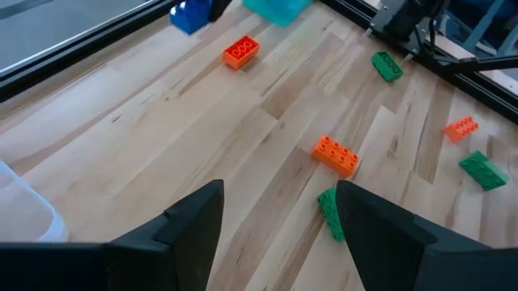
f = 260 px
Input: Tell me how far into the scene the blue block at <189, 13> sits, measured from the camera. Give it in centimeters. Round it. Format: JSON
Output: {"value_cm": 31}
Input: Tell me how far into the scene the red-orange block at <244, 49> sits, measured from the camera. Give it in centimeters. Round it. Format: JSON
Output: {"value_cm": 43}
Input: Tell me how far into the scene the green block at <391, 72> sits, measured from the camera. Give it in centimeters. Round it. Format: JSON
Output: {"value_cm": 51}
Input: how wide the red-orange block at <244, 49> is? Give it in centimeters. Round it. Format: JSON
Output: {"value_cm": 4}
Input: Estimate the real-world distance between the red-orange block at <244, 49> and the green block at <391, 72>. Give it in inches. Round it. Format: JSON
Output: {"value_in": 11}
